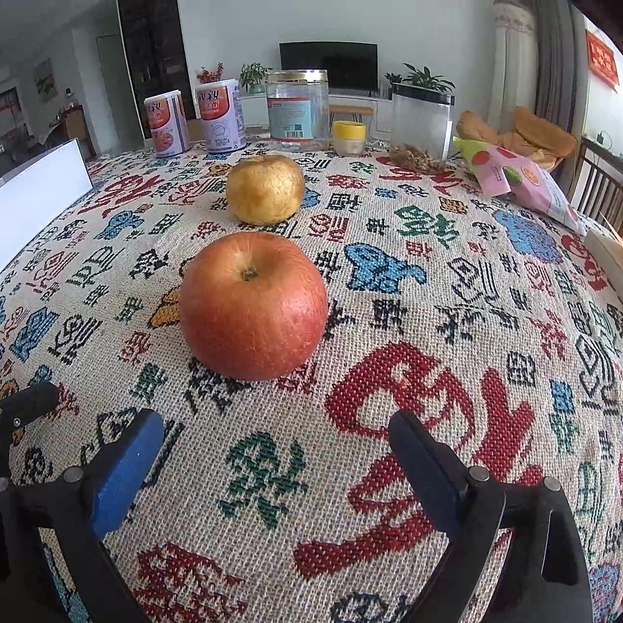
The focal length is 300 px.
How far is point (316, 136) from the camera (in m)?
0.352
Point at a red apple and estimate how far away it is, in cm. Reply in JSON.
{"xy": [252, 295], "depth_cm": 10.9}
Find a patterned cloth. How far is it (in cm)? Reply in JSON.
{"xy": [470, 312], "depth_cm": 14.8}
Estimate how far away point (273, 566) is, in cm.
8.6
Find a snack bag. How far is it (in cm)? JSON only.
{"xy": [502, 171], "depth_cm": 23.2}
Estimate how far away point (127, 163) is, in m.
0.458
